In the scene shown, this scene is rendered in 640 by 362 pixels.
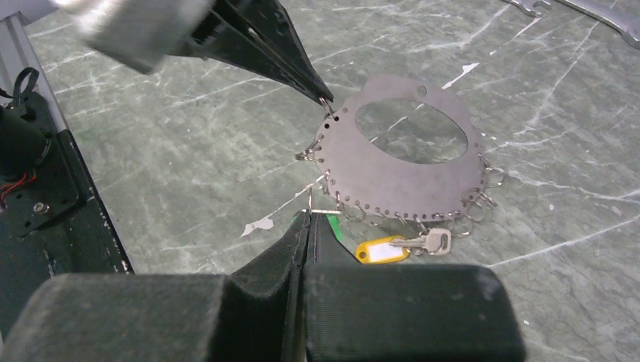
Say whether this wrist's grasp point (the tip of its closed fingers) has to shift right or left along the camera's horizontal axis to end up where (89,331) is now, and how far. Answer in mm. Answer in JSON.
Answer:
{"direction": "left", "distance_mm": 16}

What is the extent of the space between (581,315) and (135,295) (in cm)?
33.4

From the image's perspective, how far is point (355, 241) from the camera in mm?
304

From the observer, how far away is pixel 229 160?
35.7cm

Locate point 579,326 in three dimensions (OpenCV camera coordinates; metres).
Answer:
(0.201, 0.117, 0.256)

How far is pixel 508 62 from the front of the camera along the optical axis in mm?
375

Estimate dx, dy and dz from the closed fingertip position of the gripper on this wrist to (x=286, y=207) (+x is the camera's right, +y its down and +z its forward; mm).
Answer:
(-34, 9, 177)

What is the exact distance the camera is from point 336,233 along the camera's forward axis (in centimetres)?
31.0

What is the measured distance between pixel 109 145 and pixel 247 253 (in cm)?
22.5

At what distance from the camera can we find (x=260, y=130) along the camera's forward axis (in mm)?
369

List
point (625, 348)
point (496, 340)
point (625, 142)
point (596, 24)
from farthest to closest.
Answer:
point (596, 24) > point (625, 142) > point (625, 348) > point (496, 340)

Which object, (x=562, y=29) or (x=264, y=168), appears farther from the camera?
(x=562, y=29)

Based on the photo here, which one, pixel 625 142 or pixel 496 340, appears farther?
pixel 625 142

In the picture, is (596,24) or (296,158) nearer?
(296,158)

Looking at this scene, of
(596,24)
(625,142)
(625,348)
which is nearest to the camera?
(625,348)

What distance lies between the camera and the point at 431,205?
10.72 inches

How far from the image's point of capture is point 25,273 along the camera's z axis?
1.045 feet

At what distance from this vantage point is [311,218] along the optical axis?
137 millimetres

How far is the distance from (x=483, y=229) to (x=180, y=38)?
0.282 metres

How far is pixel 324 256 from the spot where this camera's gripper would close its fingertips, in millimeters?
59

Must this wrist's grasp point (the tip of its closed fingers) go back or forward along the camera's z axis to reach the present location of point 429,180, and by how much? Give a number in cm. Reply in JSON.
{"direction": "forward", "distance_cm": 12.3}

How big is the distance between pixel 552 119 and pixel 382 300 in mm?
391

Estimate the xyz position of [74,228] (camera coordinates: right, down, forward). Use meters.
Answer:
(-0.263, 0.052, 0.338)

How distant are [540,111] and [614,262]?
0.160 metres

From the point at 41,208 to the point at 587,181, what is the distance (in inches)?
21.44

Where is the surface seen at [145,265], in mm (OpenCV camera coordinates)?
(-175, 83, 315)

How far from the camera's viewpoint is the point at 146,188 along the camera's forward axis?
35.3 cm
